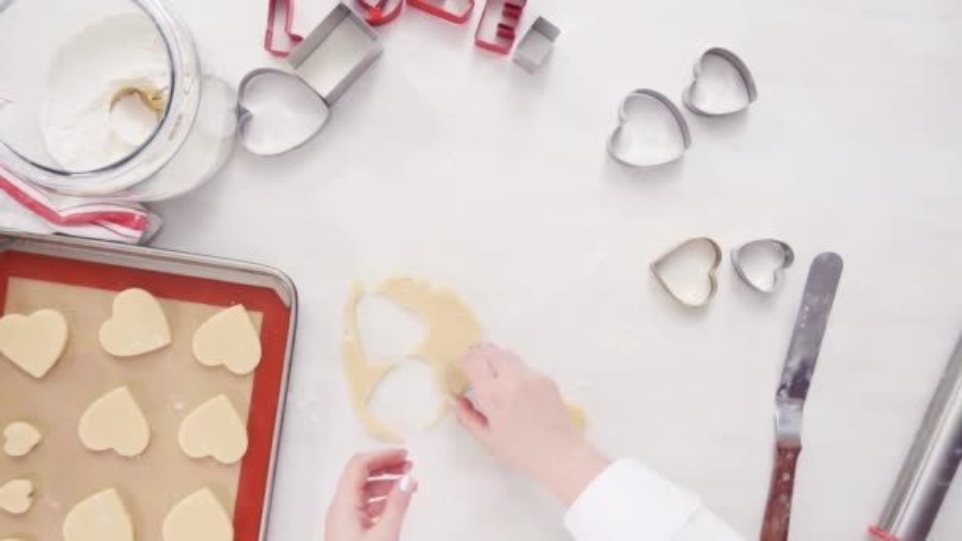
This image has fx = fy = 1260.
So how far away from us is the white cookie dough @ (116, 424) in this picture?

99.5 cm or so.

Next, the distance between the metal heart cookie cutter @ (652, 136) and the dough scrap @ (431, 350).

Approximately 25.4 cm.

Could you tell me how far apart the surface at (908, 219) and the white cookie dough @ (116, 424) really are?

Looks like 67.2 cm.

In this picture, how far from the camera is the dough scrap @ (431, 350)?

Around 102.7 cm.

Calculate the distance from the surface at (62, 464) to the surface at (208, 133).

Approximately 28.6 cm.

Please tell me the depth of the metal heart cookie cutter @ (652, 136) as seen from the camera.

It's roughly 104.1 cm from the lens.

Looking at this photo, what's the depth of the surface at (908, 219)?

106.0 cm.

